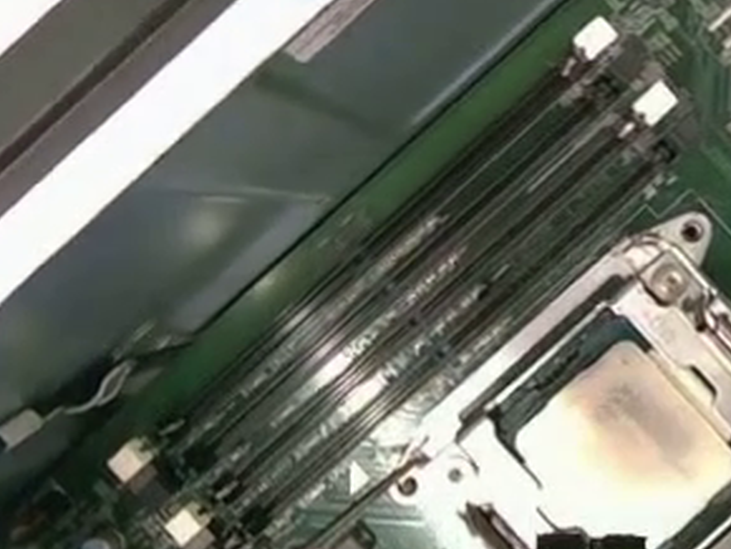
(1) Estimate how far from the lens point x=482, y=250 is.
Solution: It's about 24.5 centimetres away.
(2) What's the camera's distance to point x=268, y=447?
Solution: Approximately 25.7 centimetres.
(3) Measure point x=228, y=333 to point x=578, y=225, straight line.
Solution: I get 9.1 centimetres.
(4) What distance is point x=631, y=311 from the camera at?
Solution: It's roughly 23.5 centimetres from the lens.
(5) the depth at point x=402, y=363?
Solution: About 25.0 centimetres from the camera.
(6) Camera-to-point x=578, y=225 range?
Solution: Around 23.7 centimetres.
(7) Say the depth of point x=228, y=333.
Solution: It's 26.0 centimetres away.
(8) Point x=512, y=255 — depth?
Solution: It's 24.4 centimetres away.
